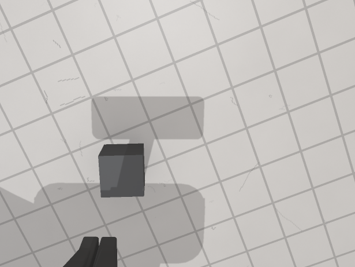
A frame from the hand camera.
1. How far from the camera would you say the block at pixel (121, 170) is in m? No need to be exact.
0.21
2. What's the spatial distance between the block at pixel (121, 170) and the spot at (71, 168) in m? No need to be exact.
0.05
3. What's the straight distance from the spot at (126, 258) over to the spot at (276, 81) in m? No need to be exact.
0.17
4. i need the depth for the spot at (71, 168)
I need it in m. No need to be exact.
0.24
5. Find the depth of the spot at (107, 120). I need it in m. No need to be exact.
0.23
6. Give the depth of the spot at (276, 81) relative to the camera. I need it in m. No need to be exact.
0.23
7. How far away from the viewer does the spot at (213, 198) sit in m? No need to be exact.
0.25
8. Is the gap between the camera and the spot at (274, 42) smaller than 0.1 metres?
No
